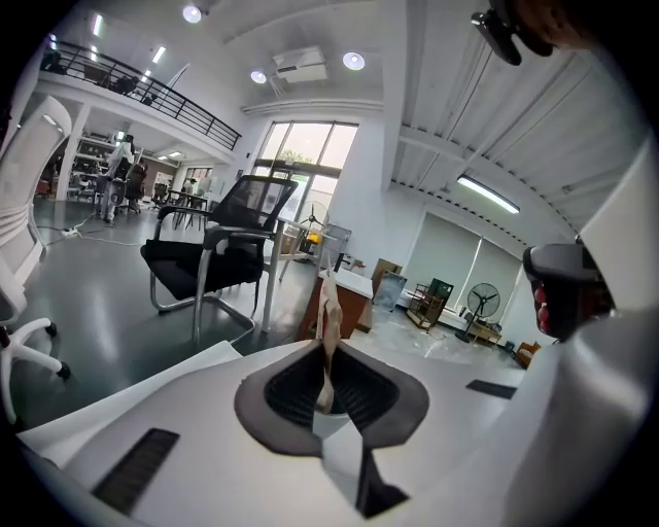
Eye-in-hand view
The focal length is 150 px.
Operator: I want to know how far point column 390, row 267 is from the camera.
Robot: about 3.61 m
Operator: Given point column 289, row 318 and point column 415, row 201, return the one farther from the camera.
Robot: point column 415, row 201
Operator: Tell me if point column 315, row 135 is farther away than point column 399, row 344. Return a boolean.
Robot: true
